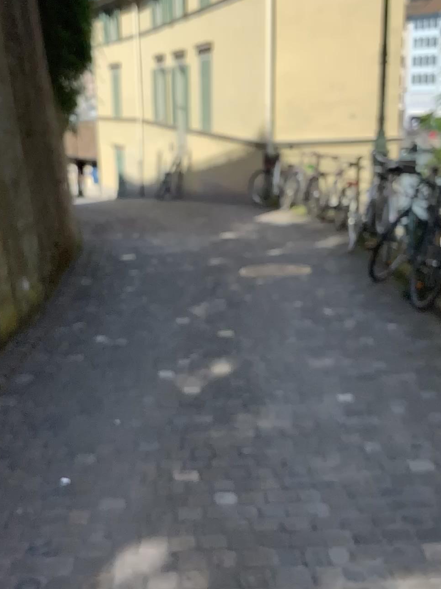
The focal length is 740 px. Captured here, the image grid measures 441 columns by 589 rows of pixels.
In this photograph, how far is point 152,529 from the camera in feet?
8.53

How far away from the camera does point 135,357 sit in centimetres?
461

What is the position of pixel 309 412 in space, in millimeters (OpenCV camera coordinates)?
(427, 567, 3597)

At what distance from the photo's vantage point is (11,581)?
233 cm

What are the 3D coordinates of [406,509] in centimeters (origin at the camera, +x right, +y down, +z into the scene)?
(65, 75, 267)

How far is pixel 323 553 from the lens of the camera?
2.42m

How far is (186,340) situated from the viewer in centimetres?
494

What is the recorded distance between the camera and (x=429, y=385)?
3.88 meters

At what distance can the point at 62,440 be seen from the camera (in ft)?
11.1

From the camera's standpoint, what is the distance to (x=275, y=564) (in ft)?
7.79

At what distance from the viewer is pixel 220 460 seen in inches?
123

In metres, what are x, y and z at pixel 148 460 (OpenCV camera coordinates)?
(-0.30, 0.70, 3.15)
